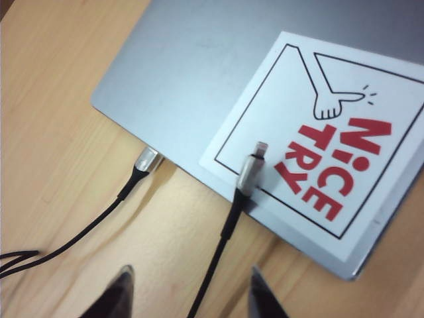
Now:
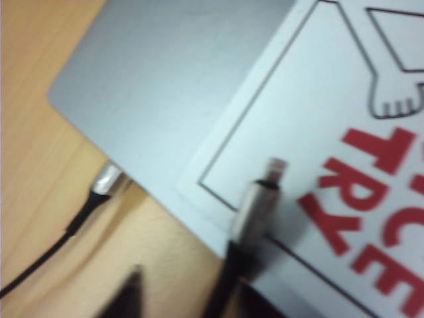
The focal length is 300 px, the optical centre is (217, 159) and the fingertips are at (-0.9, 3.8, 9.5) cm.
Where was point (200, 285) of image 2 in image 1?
[215, 225]
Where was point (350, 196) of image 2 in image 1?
[302, 162]
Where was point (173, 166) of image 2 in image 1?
[196, 149]
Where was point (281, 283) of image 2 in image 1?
[266, 211]
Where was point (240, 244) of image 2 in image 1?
[242, 189]
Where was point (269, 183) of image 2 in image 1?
[258, 156]
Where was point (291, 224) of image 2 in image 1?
[271, 180]
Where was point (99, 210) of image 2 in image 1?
[140, 183]
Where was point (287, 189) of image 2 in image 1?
[268, 160]
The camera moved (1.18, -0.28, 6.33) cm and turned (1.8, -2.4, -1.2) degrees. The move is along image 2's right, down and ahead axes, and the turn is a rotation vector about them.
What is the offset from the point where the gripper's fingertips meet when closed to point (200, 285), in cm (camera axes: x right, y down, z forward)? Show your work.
Same point in image 1: (215, 225)
Lens distortion: small
Corrected for the turn = (215, 225) rotated by (-1.8, 2.4, 1.2) degrees = (226, 235)
Disparity in y = 235 - 285 = -50 px
Pixels from centre = 235 - 159 = 76 px
Depth = (focal length × move down - pixels from centre × move ahead) / disparity = (300 × (-0.28) - 76 × 6.33) / (-50) = (-84 - 481.08) / (-50) = -565.08 / (-50) = 11.3 cm
Right of the camera = (x - centre x) × depth / focal length = (200 - 217) × 11.3 / 300 = -0.6 cm
Down from the camera = (y - centre y) × depth / focal length = (285 - 159) × 11.3 / 300 = 4.7 cm
Offset = (right, down, depth) - fingertips = (-0.6, 4.7, 11.3) - (-0.9, 3.8, 9.5) = (0.3, 0.9, 1.8) cm
Between the fingers? maybe
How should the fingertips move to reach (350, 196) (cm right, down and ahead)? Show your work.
Same point in image 1: (302, 162)
Lens distortion: small
Corrected for the turn = (302, 162) rotated by (-1.8, 2.4, 1.2) degrees = (316, 173)
Disparity in x = 316 - 350 = -34 px
Pixels from centre = 316 - 217 = 99 px
Depth = (focal length × move right - pixels from centre × move ahead) / disparity = (300 × 1.18 - 99 × 6.33) / (-34) = (354 - 626.67) / (-34) = -272.67 / (-34) = 8.0 cm
Right of the camera = (x - centre x) × depth / focal length = (350 - 217) × 8.0 / 300 = 3.5 cm
Down from the camera = (y - centre y) × depth / focal length = (196 - 159) × 8.0 / 300 = 1.0 cm
Offset = (right, down, depth) - fingertips = (3.5, 1.0, 8.0) - (-0.9, 3.8, 9.5) = (4.4, -2.8, -1.5) cm
Between the fingers? no
